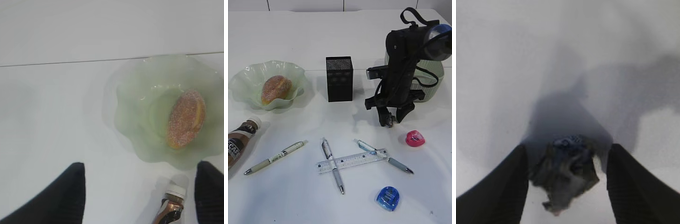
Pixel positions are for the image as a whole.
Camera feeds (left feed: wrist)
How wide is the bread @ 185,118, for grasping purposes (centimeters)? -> About 5.9 centimeters, judging by the image.
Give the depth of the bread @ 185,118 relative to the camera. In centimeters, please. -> The bread @ 185,118 sits about 44.7 centimeters away.
